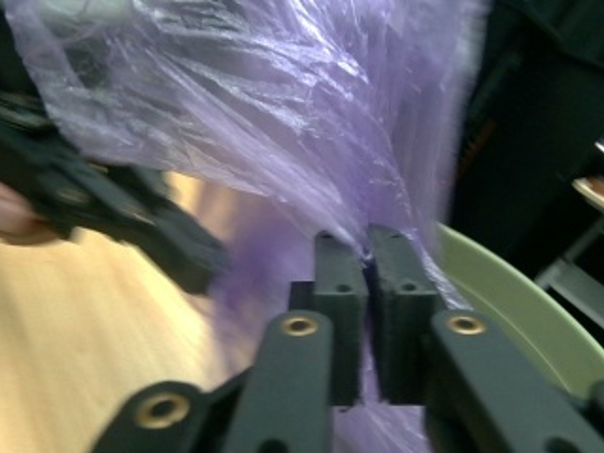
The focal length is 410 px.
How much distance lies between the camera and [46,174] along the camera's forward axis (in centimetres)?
16.3

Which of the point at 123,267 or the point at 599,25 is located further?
the point at 599,25

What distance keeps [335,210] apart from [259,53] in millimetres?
48

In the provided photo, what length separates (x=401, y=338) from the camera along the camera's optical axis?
0.077 m

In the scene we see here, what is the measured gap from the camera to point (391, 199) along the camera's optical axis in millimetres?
111

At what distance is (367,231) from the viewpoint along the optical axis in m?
0.106

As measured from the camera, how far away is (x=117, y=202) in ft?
0.564

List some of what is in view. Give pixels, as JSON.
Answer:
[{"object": "film", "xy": [367, 248]}]

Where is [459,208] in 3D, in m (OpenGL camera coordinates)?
(0.819, 0.093, -2.091)

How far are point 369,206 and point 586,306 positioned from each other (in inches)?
82.40

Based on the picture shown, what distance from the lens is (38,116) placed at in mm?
171

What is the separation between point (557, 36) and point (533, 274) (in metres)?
1.065

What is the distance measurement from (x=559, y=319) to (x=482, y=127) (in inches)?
77.06

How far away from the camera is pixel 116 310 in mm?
368

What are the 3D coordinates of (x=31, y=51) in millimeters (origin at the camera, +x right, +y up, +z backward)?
(-87, 56, -136)

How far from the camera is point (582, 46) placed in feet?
5.484

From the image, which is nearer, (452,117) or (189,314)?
(452,117)

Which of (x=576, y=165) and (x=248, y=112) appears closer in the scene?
(x=248, y=112)
